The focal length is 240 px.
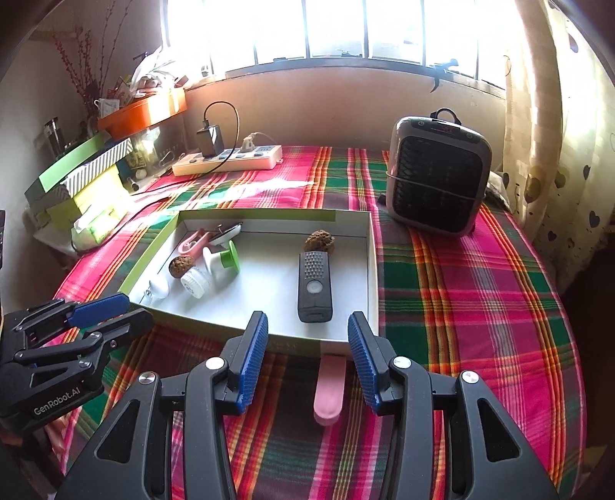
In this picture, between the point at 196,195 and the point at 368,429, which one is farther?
the point at 196,195

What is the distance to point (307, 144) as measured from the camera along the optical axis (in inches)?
22.07

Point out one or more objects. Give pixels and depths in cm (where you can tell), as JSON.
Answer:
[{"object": "shallow box", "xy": [369, 246]}, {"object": "plaid cloth", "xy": [480, 307], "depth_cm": 18.2}]

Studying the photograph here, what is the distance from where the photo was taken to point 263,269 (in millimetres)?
238

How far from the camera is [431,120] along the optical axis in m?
0.190

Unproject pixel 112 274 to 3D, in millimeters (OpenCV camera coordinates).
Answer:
(-273, 23, 251)

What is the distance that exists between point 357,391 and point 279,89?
2.041ft

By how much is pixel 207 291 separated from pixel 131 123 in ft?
1.712

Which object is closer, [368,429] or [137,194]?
[368,429]

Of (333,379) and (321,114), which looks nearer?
(333,379)

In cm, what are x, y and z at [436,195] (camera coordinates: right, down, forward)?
(14.2, -6.8, 22.2)

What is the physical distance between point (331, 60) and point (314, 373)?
1.969ft

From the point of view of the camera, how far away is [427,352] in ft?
0.530

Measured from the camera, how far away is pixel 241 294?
0.710 ft

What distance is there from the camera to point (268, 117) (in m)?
0.533

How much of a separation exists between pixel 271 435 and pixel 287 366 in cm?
5.6

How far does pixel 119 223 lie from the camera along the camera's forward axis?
1.132 feet

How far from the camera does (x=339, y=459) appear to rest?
11.3cm
